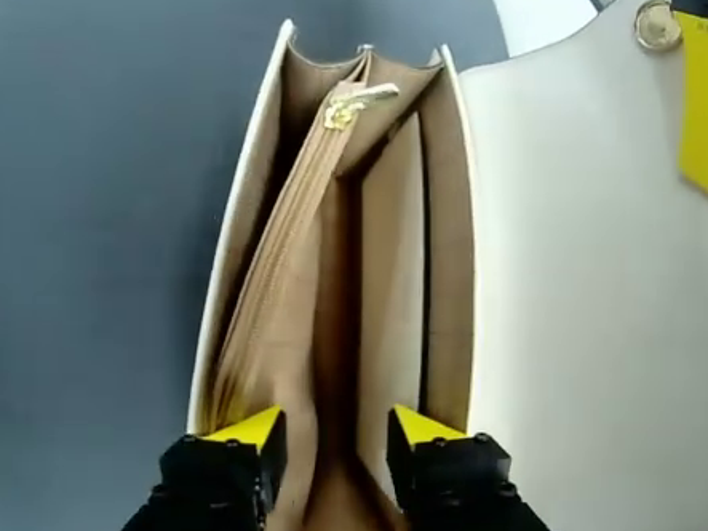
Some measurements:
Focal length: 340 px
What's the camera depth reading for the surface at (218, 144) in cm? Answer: Roughly 18.3 cm
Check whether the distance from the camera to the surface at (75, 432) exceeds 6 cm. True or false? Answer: True
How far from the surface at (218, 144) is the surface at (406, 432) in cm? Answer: Roughly 18.1 cm
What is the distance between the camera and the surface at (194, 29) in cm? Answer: Roughly 17.3 cm
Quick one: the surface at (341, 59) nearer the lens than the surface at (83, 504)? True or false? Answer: False
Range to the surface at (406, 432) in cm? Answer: Roughly 9.1 cm
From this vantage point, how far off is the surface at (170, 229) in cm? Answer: Roughly 16.7 cm
